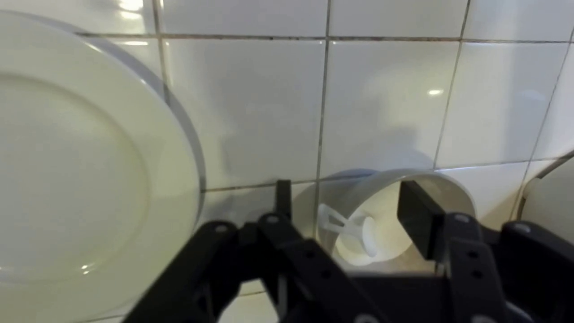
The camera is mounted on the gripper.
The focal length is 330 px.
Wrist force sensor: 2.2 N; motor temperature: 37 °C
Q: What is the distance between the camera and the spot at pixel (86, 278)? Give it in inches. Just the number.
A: 9.6
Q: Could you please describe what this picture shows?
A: A black gripper is held over a white tiled surface with a large white plate on the left, a white bowl-like container holding a small white utensil near the bottom, and part of another pale object at the right edge.
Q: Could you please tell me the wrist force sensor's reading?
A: The wrist force sensor reads 2.2 N.
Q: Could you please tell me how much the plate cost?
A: I'm sorry, but I can't tell the plate's price from a photo.
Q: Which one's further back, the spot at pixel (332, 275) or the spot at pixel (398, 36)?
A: spot at pixel (398, 36)
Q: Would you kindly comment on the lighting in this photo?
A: The lighting is rather dim, with a few bright reflections on the glossy surfaces.
